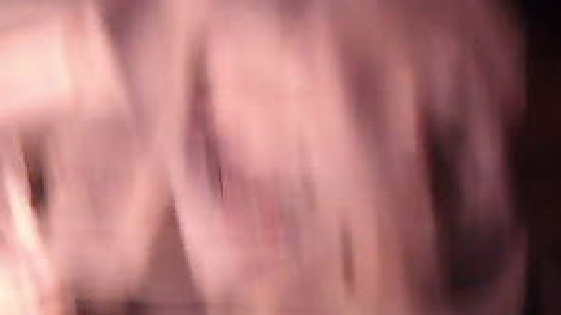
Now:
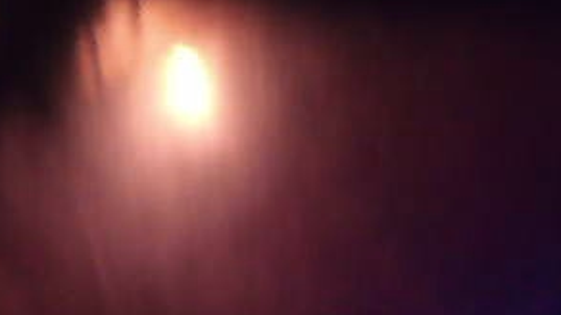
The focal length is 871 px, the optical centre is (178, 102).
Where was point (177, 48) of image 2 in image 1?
out of view
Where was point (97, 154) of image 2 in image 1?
out of view
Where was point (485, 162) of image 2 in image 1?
out of view
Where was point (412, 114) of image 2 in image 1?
out of view
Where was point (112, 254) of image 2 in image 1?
out of view
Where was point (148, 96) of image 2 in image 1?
out of view
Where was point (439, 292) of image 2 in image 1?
out of view
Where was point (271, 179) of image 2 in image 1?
out of view
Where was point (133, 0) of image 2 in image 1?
out of view
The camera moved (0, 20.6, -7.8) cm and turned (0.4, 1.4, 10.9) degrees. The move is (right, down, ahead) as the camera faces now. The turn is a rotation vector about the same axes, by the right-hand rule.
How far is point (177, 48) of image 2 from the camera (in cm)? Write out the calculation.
Match in image 1: out of view, so can't triangulate
Estimated depth: about 29.8 cm
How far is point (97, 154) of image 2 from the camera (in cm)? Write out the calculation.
Match in image 1: out of view, so can't triangulate
Estimated depth: about 26.8 cm
